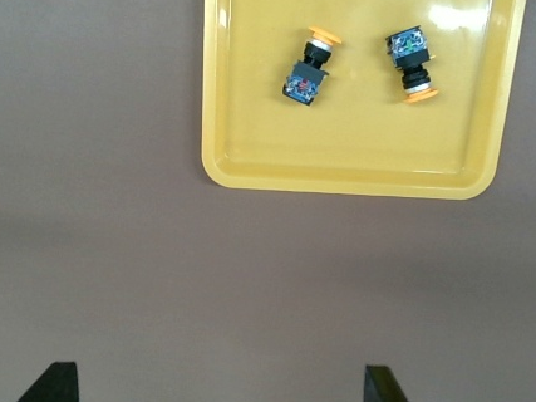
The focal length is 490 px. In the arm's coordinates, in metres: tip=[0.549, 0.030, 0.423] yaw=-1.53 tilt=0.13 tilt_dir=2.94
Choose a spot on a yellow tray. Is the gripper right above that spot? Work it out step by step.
Yellow tray: at (362, 141)
Where the gripper would land: (255, 164)
Error right in the picture ≈ 0.126 m
Error up in the picture ≈ 0.027 m
Picture right, in the arm's axes = (cos(yaw), sin(yaw)) = (cos(-1.53), sin(-1.53)) = (0.041, -0.999)
Picture up, in the arm's axes = (-sin(yaw), cos(yaw)) = (0.999, 0.041)
Move = error right × picture right + error up × picture up = 0.126 × (0.041, -0.999) + 0.027 × (0.999, 0.041) = (0.032, -0.125) m
Target = tip + move = (0.549, 0.030) + (0.032, -0.125) = (0.581, -0.095) m
Distance to move = √(0.032² + (-0.125)²) = 0.129 m
Lined up (within 0.02 m)? 0.129 ≥ 0.02, so no
